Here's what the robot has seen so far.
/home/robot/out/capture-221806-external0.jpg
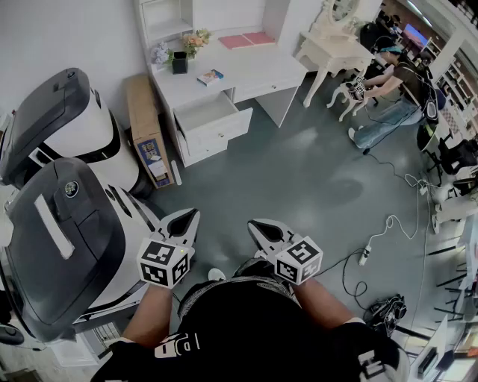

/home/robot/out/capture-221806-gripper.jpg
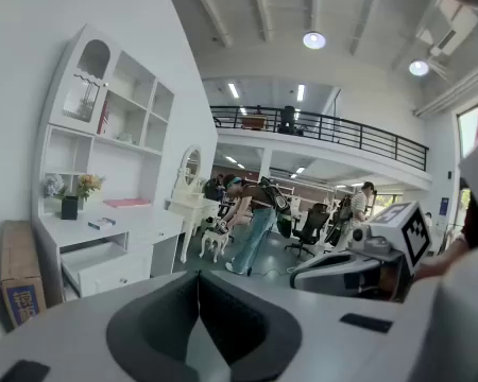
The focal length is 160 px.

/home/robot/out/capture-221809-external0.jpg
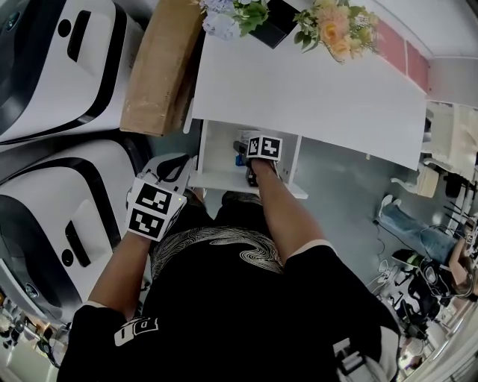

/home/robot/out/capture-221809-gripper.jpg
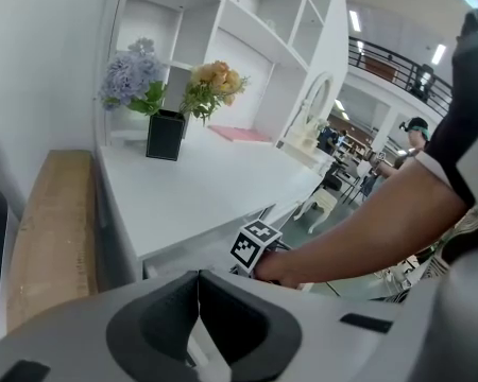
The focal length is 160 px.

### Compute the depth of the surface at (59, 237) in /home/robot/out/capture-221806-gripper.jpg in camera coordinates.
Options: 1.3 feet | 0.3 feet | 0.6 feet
1.3 feet

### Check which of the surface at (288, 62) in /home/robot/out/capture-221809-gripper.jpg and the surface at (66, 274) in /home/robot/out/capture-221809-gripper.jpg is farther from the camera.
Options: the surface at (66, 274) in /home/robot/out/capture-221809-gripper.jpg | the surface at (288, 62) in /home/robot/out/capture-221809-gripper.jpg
the surface at (288, 62) in /home/robot/out/capture-221809-gripper.jpg

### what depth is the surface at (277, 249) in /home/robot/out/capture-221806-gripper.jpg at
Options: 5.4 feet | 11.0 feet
11.0 feet

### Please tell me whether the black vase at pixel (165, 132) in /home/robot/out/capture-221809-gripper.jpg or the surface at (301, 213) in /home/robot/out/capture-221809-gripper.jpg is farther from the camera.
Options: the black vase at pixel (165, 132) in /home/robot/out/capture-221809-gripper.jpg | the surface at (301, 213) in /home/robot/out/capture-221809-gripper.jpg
the surface at (301, 213) in /home/robot/out/capture-221809-gripper.jpg

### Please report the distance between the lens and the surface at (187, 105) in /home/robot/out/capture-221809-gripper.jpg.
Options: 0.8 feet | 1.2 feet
1.2 feet

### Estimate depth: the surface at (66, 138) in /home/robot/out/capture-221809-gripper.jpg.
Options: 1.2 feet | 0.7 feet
1.2 feet

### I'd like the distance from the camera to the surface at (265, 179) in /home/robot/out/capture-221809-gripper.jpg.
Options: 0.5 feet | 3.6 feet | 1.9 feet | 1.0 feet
1.9 feet

